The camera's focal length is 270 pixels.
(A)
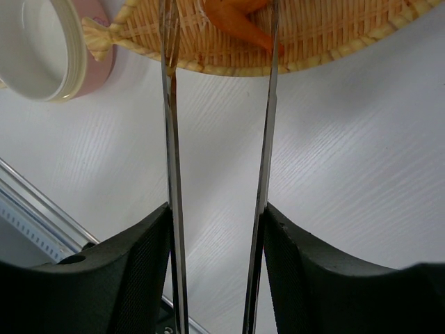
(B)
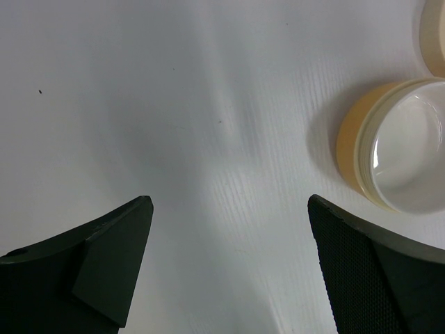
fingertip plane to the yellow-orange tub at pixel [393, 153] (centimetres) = 10.0
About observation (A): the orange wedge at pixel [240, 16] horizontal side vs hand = right
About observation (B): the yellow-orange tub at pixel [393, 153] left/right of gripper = right
